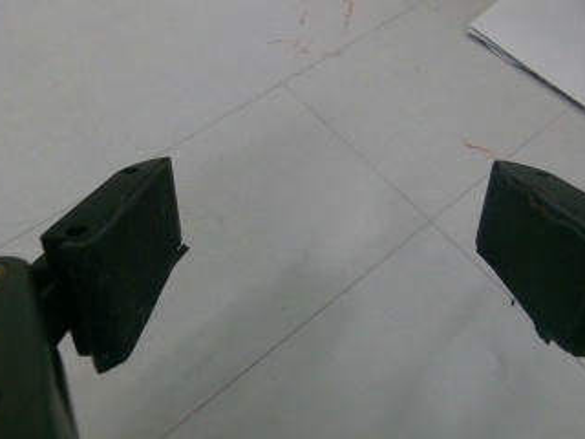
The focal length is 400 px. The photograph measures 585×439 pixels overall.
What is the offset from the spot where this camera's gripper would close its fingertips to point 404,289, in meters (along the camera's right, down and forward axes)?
(0.031, 0.029, 0.027)

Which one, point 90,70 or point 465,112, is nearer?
point 465,112

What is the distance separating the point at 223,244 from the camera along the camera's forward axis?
0.479 feet

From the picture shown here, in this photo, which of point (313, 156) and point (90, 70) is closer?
point (313, 156)

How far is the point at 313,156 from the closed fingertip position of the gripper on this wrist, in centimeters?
5.9

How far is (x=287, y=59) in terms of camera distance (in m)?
0.189

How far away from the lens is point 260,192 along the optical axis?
156 millimetres

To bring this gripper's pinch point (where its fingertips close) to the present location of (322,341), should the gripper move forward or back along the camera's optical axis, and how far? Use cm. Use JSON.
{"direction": "forward", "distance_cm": 2.1}

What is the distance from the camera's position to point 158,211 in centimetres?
9.1

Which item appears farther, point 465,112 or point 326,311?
point 465,112

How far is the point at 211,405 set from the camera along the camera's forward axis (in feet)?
0.397

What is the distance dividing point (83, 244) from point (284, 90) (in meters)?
0.133

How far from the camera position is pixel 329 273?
13.9 centimetres

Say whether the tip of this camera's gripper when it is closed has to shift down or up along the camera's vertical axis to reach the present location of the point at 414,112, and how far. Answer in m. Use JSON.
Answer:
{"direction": "up", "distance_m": 0.042}

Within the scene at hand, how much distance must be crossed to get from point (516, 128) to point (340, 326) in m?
0.113

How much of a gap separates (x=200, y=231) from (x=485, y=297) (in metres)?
0.103

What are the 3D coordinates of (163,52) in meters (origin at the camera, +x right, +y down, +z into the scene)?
(-0.063, -0.082, 0.195)

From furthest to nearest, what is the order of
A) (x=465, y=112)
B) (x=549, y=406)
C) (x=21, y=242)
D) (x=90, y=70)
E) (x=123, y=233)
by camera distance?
(x=90, y=70) > (x=465, y=112) > (x=21, y=242) > (x=549, y=406) > (x=123, y=233)

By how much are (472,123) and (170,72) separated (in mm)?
139

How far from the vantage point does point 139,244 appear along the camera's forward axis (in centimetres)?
8.3

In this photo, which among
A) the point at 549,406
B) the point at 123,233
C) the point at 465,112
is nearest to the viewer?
the point at 123,233

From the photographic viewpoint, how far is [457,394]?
11.9cm

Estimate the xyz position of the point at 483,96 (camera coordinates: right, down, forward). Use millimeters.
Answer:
(85, -55, 173)

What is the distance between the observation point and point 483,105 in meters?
0.171

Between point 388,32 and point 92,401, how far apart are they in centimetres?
19.8

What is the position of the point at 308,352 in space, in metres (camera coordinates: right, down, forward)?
(0.005, 0.042, 0.127)

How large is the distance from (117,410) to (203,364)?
0.092 ft
